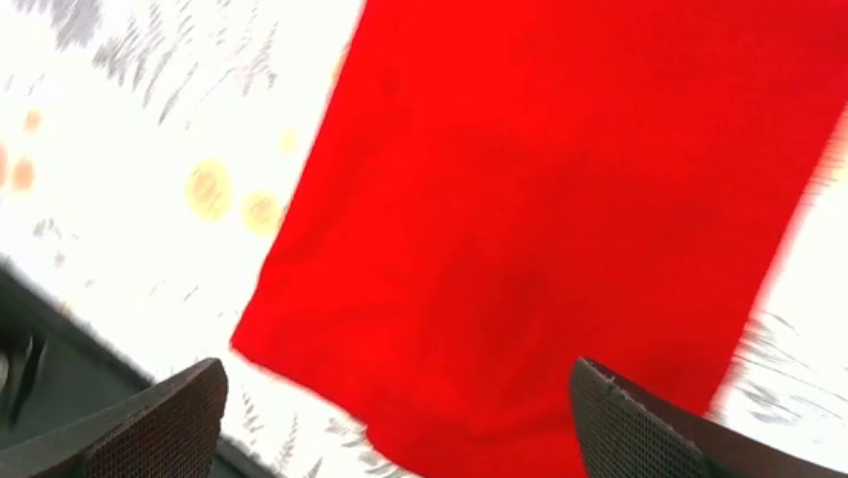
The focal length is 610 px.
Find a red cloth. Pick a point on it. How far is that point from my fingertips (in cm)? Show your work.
Where the fingertips would meet: pixel (395, 373), depth ~ 14.9 cm
Red cloth: pixel (583, 116), depth ~ 23.0 cm
Forward = object depth - fingertip depth = 23.0 - 14.9 = 8.1 cm
Right of the fingertips ~ 7.1 cm
Down from the fingertips ~ -8.8 cm
Total distance = sqrt(forward**2 + right**2 + down**2) = sqrt(8.1**2 + 7.1**2 + (-8.8)**2) = 13.9 cm
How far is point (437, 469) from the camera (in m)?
0.261
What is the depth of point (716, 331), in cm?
21.3
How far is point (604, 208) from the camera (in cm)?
22.7
